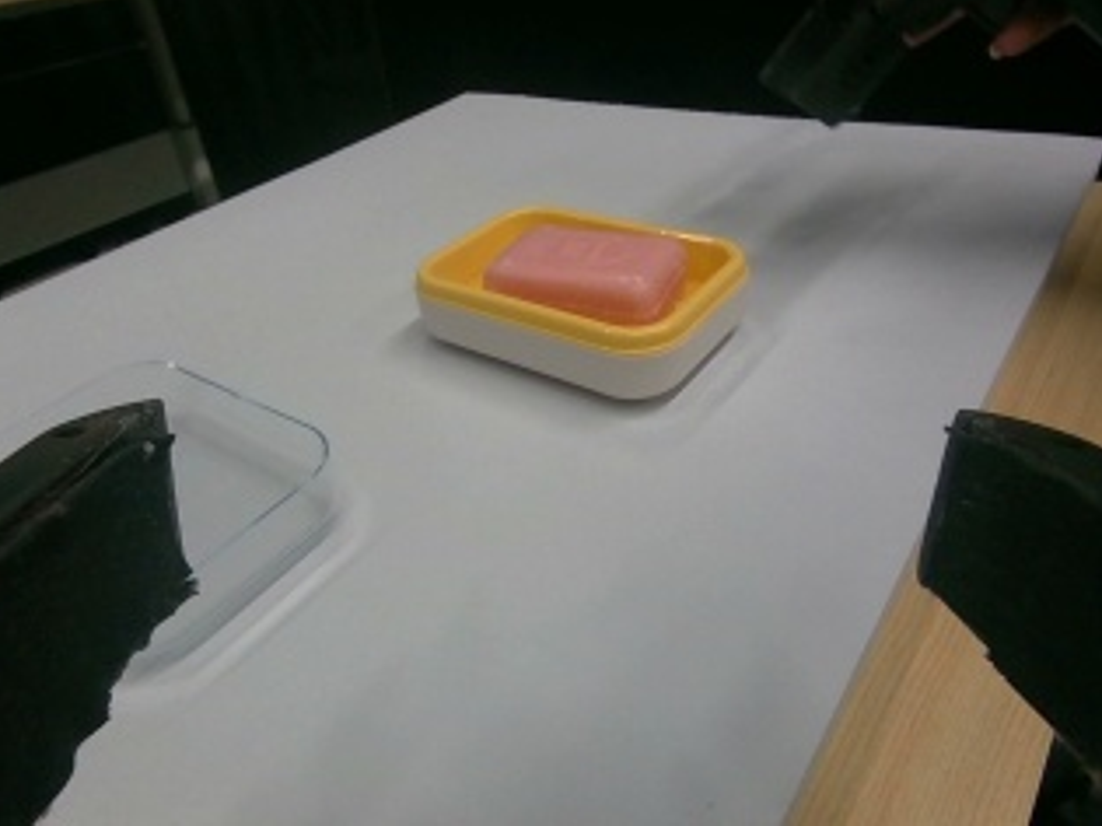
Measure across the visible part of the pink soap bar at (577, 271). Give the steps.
True size ≈ 7.9 cm
Edges: (494, 261), (681, 285)
Size in pixels = √((681 − 494)² + (285 − 261)²) = 189 px
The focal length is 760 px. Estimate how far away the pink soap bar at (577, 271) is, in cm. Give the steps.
Depth = focal length × true size / size in pixels = 760 × 7.9 / 189 = 31.8 cm
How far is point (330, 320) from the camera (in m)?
0.395
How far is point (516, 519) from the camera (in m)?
0.260
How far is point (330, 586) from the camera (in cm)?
24.6
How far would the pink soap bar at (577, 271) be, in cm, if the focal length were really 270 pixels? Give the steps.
Depth = focal length × true size / size in pixels = 270 × 7.9 / 189 = 11.3 cm
